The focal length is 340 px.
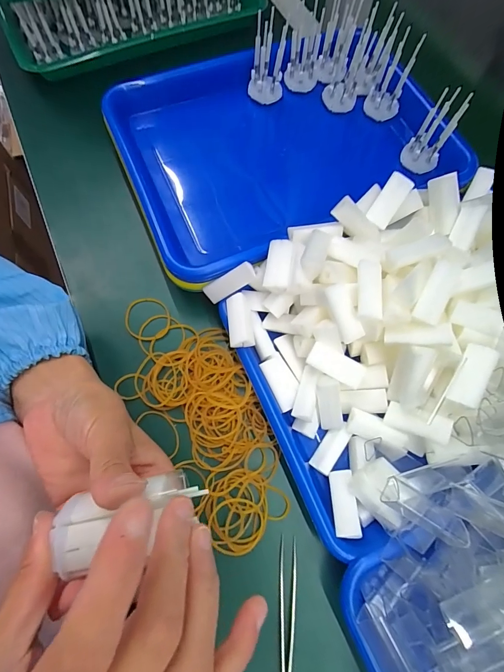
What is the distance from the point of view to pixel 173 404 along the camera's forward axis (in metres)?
0.290

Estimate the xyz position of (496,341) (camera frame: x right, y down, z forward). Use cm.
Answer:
(17.5, 0.4, 24.0)

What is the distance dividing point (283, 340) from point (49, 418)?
0.186 metres

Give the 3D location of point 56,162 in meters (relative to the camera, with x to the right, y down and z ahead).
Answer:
(-0.362, -0.322, 0.620)

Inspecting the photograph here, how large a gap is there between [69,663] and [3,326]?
209 millimetres

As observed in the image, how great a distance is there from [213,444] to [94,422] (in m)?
0.116

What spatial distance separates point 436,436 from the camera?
0.245 meters

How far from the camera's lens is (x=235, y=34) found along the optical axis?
1.520 feet

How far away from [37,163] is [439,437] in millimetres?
765

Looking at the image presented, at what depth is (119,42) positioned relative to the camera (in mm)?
406

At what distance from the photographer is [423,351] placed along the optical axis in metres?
0.245

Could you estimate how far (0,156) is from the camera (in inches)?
24.03

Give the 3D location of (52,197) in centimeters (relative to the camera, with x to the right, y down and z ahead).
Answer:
(-40.1, -27.8, 67.3)

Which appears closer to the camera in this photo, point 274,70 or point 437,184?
point 437,184

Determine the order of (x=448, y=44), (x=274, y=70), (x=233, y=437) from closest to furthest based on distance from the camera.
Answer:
1. (x=233, y=437)
2. (x=274, y=70)
3. (x=448, y=44)

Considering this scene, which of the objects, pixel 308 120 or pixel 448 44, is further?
pixel 448 44

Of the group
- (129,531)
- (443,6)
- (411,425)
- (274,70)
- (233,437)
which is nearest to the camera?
(129,531)

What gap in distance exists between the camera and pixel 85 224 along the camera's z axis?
28.66 inches

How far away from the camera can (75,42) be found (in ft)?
1.366

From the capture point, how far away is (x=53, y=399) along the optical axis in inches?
8.32

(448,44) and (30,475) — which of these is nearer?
(30,475)

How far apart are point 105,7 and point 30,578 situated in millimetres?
565

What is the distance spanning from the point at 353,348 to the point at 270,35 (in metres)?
0.334
